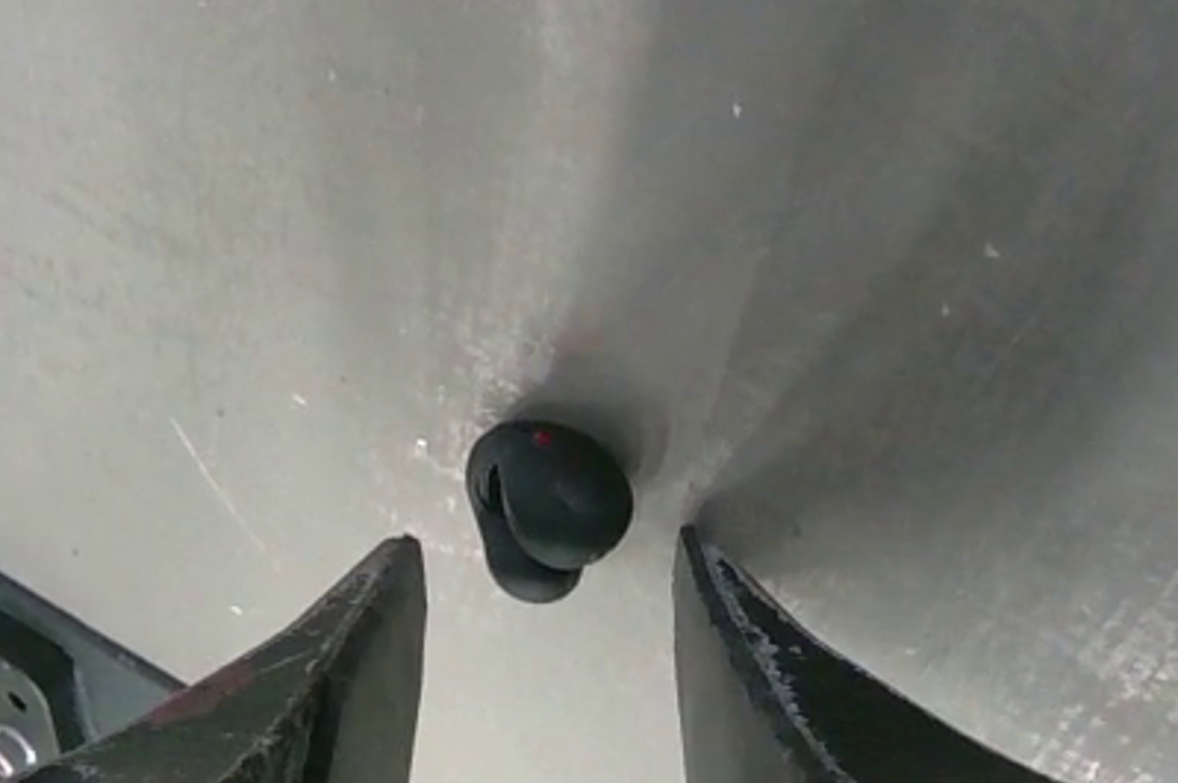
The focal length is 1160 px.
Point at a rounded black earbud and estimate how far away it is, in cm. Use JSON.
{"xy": [552, 498], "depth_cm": 14.1}
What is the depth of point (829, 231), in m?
0.12
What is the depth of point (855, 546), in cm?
13.6
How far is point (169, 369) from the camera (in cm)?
18.2
